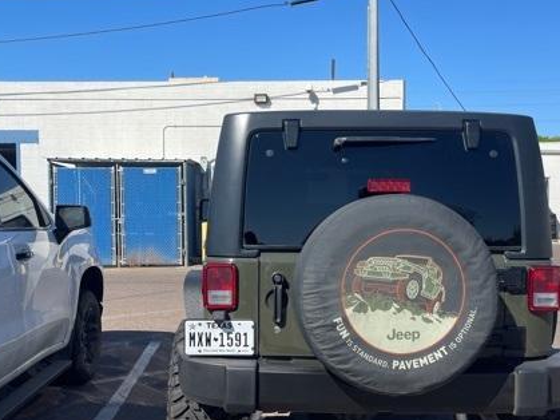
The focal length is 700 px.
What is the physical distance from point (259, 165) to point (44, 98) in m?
18.9

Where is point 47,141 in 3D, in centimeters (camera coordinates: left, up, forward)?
(687, 203, 2073)

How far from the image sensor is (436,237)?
3.03 metres

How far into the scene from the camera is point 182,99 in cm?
2095

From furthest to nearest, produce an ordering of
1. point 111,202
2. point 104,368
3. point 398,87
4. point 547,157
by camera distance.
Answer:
point 547,157 → point 398,87 → point 111,202 → point 104,368

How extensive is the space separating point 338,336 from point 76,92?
1924 centimetres

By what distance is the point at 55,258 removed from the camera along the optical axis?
4865mm

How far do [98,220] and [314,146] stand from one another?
47.1 ft

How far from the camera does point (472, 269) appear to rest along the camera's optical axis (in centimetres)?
303

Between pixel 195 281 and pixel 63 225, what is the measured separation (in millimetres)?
1441

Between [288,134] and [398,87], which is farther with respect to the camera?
[398,87]

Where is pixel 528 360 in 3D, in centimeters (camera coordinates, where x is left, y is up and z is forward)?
(-120, -73, 340)

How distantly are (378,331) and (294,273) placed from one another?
46 centimetres

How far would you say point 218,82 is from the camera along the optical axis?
2131cm

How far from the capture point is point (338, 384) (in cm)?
323

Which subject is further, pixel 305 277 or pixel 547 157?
pixel 547 157

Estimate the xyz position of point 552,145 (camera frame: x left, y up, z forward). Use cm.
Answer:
(-1098, 260, 2885)

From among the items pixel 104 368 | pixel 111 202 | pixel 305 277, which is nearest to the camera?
pixel 305 277

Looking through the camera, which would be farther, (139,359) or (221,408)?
(139,359)

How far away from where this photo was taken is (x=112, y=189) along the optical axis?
17.1 m

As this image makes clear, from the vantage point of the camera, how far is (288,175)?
3.48 metres

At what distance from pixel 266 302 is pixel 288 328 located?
159 mm

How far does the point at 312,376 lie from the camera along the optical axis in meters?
3.25
